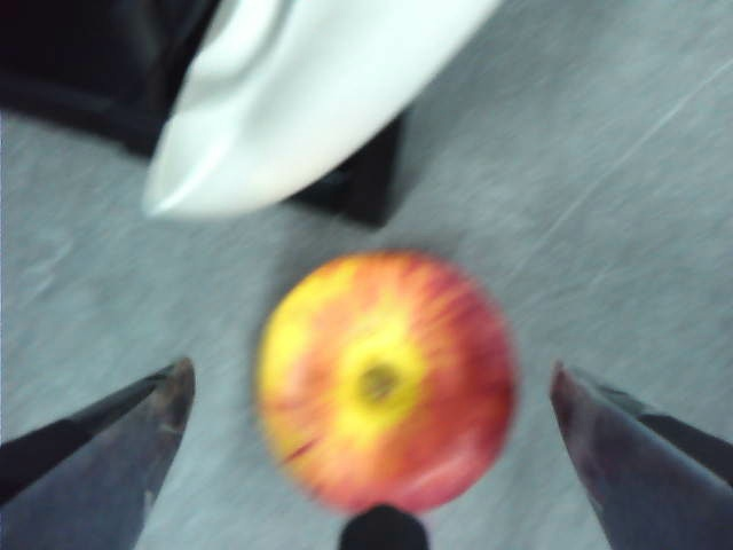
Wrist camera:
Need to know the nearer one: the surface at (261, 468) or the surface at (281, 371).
surface at (281, 371)
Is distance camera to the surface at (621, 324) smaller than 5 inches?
no
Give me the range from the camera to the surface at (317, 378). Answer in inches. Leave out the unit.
5.2
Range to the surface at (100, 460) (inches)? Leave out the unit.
3.6
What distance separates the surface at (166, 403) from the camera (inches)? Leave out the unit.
4.5
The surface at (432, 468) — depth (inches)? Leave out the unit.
5.0
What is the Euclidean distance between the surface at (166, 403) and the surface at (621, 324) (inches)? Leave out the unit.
6.8
